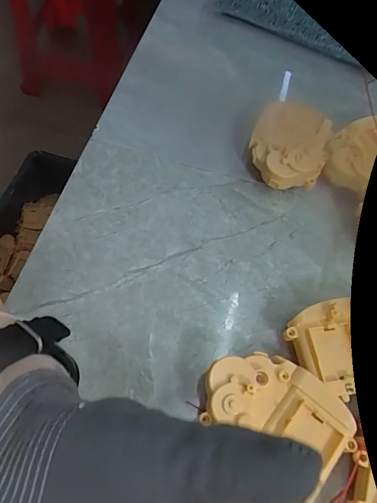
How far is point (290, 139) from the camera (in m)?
0.378
